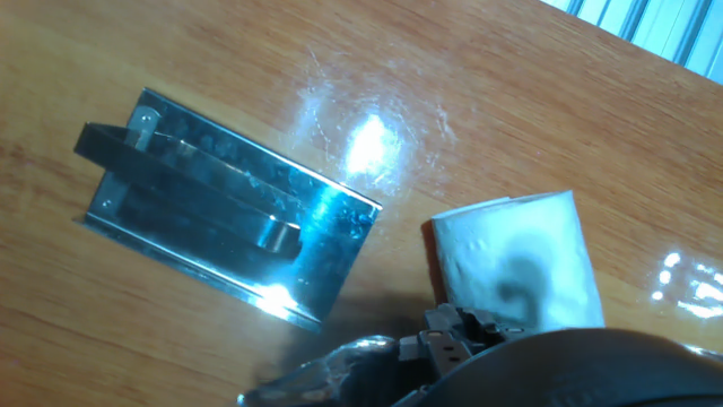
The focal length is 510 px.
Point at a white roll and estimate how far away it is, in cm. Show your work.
Pixel: (515, 265)
Edges: (445, 287), (586, 254)
Span in pixels = √((586 - 445)² + (287 - 254)²) = 145 px
Real span ≈ 8.3 cm
Depth = focal length · real span / span in pixels = 510 · 8.3 / 145 = 29.2 cm
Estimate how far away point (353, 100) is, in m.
0.369
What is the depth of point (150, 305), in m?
0.359
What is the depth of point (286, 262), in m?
0.363
